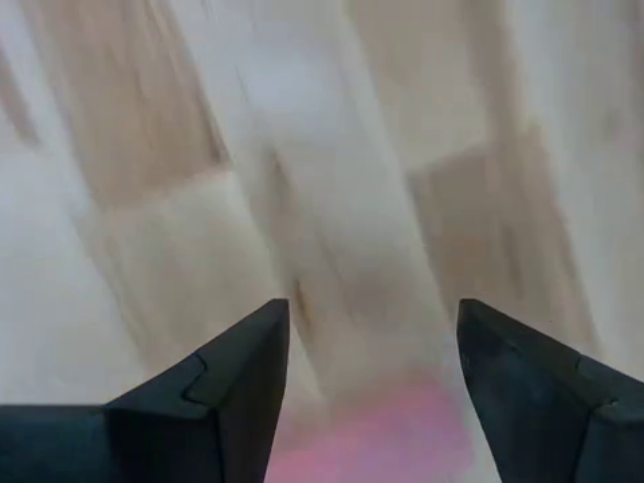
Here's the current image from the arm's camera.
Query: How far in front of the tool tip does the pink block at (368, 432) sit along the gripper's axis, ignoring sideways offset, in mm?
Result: 6 mm
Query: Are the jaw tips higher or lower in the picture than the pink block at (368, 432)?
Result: higher
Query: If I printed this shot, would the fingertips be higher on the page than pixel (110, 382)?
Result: yes
